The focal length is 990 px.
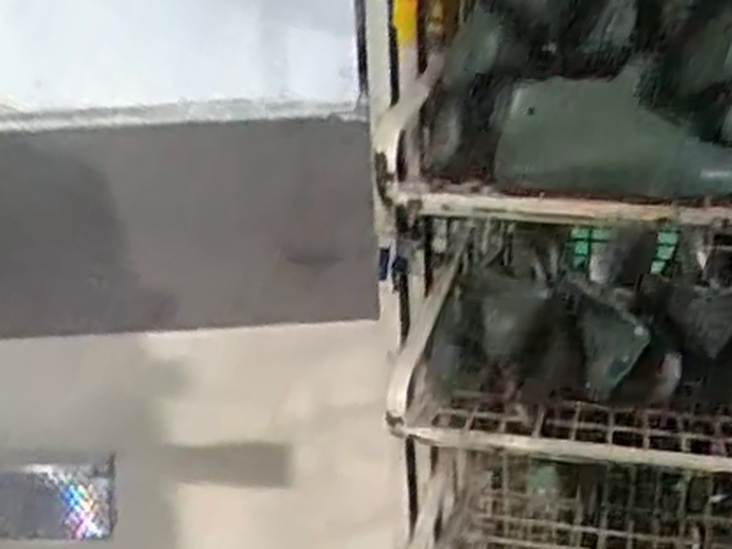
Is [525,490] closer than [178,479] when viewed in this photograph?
No

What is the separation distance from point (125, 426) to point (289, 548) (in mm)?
223

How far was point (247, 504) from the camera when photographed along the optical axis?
103.6 centimetres

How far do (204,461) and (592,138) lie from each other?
1.654ft

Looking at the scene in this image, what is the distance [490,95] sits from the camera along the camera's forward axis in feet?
2.791

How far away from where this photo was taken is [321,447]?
1016mm

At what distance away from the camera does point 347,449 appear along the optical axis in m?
1.019

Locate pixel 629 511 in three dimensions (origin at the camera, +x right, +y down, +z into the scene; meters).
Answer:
(0.320, 0.288, 1.194)

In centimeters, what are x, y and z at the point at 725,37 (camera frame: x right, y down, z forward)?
(27.8, -18.3, 75.6)

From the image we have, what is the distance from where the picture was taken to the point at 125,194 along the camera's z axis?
95.6cm

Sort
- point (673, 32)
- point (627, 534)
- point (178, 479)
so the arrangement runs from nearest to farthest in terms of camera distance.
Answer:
point (673, 32), point (178, 479), point (627, 534)

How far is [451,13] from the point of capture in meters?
1.014

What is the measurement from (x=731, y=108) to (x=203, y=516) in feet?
2.131

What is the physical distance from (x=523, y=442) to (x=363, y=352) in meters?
0.200

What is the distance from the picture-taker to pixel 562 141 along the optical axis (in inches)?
31.15

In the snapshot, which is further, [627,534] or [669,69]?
[627,534]

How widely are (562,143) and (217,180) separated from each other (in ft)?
1.126

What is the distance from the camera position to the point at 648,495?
3.916 ft

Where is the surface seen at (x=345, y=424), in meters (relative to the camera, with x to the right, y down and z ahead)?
(-0.020, 0.152, 1.002)

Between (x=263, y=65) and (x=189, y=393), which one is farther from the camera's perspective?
(x=263, y=65)

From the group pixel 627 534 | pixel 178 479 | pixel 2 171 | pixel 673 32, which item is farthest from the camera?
pixel 627 534

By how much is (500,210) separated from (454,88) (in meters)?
0.156

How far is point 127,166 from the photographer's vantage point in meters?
0.927
